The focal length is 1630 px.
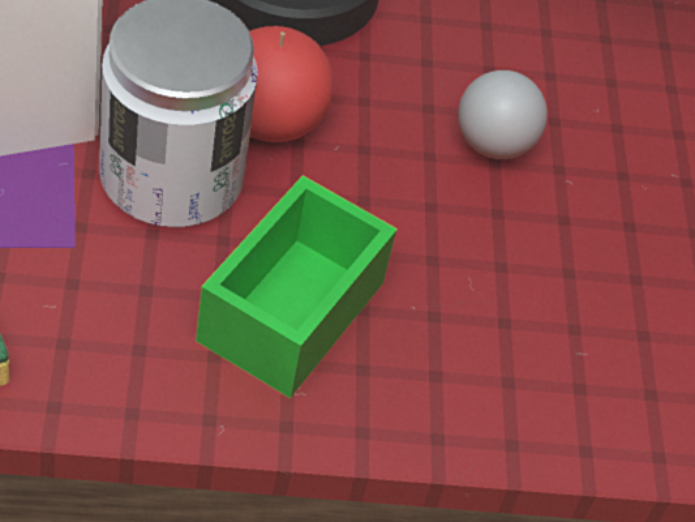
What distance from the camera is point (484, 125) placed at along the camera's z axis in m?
1.016

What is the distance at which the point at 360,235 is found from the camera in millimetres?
948

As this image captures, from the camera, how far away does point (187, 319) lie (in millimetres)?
942

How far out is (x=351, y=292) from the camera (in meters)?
0.918

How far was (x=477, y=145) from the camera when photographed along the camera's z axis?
1.028 metres

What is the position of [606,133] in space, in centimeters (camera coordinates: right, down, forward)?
(17.3, -8.5, 108.2)

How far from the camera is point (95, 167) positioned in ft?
3.290

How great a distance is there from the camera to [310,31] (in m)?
1.077

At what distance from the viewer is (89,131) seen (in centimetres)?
100.8

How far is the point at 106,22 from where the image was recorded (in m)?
1.082

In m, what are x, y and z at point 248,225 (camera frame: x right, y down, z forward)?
(-0.060, -0.022, 0.991)
